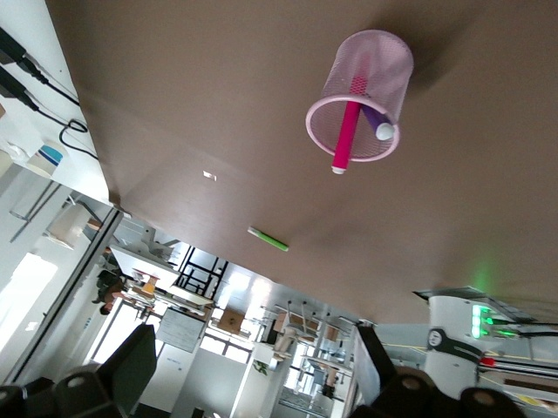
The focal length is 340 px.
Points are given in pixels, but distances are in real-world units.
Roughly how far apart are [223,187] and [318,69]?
43.8cm

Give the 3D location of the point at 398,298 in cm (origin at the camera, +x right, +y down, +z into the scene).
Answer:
(37.1, 28.0, 106.8)

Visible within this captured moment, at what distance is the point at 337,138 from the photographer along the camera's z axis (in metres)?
0.36

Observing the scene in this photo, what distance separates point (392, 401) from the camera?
96 millimetres

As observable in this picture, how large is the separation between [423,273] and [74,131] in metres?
0.90

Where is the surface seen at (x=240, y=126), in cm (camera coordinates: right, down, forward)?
(-6.7, -13.7, 55.1)

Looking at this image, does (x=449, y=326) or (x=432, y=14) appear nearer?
(x=432, y=14)

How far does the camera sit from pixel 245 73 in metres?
0.44

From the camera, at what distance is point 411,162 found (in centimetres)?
48.3

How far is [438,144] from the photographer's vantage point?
1.432 feet

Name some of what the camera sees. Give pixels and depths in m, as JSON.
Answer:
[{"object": "holder", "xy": [366, 74], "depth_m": 0.319}, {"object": "green pen", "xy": [268, 239], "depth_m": 0.969}]

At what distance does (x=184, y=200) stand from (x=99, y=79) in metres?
0.43

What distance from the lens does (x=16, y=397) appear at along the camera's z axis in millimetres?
99

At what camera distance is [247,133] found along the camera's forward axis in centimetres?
56.2

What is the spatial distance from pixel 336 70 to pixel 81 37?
40.0 centimetres

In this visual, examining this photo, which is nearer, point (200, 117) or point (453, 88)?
point (453, 88)

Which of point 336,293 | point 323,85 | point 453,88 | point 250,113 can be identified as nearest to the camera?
point 453,88

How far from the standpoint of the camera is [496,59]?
317 mm
